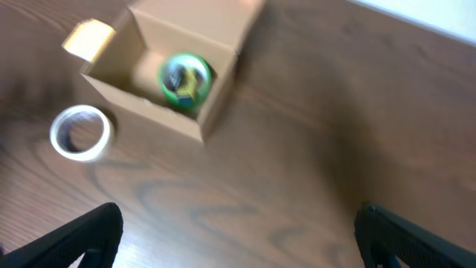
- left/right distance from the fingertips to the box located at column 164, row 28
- It's 119 millimeters left.
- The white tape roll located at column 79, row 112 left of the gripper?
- yep
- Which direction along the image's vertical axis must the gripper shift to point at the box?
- Up from the camera's view.
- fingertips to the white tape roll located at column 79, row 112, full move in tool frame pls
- Shift 278 millimeters left, 72 millimeters down and 326 millimeters forward.
